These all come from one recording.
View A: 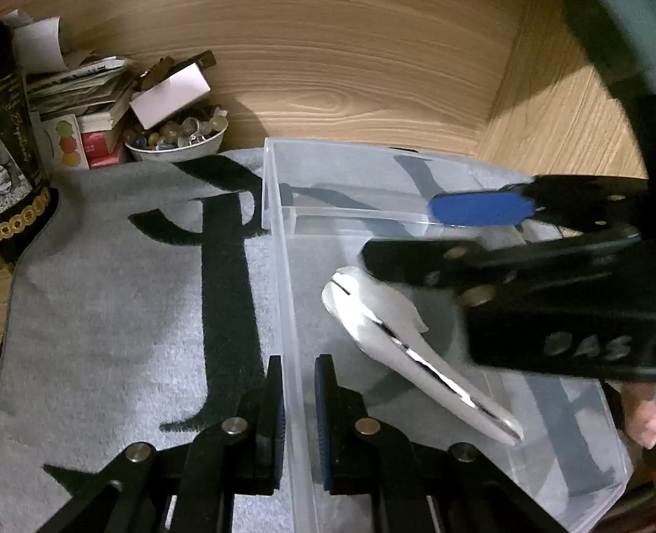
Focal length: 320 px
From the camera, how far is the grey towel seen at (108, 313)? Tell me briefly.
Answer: Estimated at 6.5 in.
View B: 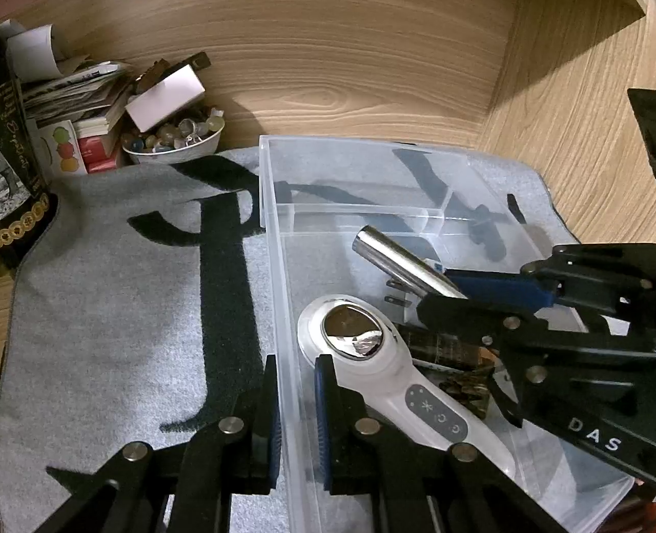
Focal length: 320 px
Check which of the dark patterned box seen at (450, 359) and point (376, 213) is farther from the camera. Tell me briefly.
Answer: Farther: point (376, 213)
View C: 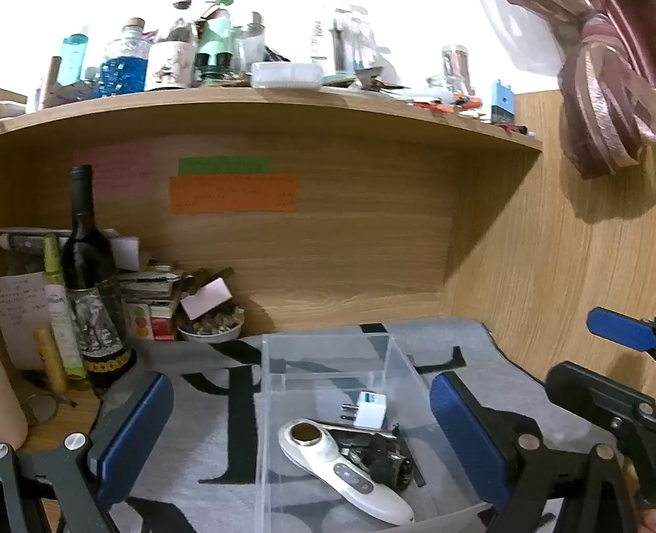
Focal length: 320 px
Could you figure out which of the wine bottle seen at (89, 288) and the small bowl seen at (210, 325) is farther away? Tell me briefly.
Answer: The small bowl is more distant.
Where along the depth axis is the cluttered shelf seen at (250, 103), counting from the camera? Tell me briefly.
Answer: I'd say 10.4 in.
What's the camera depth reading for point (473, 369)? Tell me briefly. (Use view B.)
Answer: Depth: 6.6 in.
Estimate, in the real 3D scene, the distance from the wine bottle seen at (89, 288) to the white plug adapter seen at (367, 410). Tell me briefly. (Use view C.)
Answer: I'd say 13.0 in.
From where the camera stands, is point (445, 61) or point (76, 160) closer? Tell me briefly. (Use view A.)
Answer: Point (76, 160), by the look of it.
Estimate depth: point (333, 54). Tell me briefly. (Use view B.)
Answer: Maybe 12.6 in.
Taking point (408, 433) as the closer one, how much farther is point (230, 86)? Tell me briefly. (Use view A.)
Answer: I'd say 6.1 in.
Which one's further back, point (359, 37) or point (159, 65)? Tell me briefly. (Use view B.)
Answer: Farther: point (359, 37)
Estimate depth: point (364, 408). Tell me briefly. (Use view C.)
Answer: It's 12.0 in away.
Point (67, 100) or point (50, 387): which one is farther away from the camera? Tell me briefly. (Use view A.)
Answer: Point (67, 100), by depth.
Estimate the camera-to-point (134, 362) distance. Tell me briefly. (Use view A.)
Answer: It's roughly 5.9 in from the lens.
